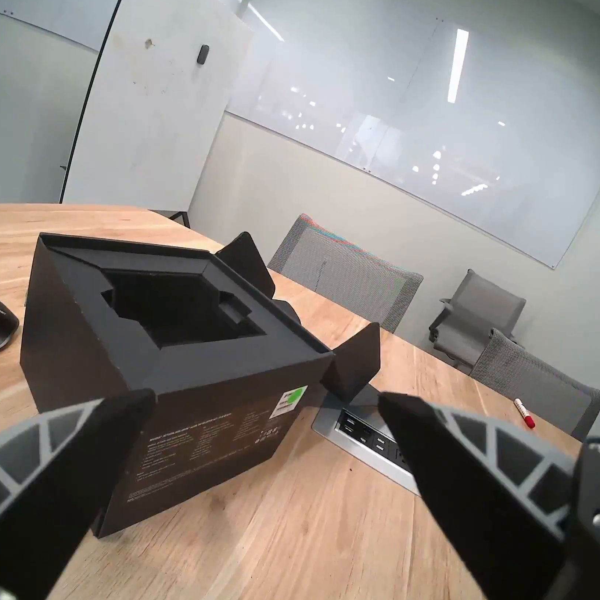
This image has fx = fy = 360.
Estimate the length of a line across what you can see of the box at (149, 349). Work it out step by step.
Actual span: about 26.5 cm
Edge pixels: (35, 402), (271, 295)
Apparent span = sqrt((271 - 35)^2 + (402 - 295)^2) = 259 px
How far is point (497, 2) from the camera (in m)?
1.990
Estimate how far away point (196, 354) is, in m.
0.267
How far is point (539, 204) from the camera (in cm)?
217.0
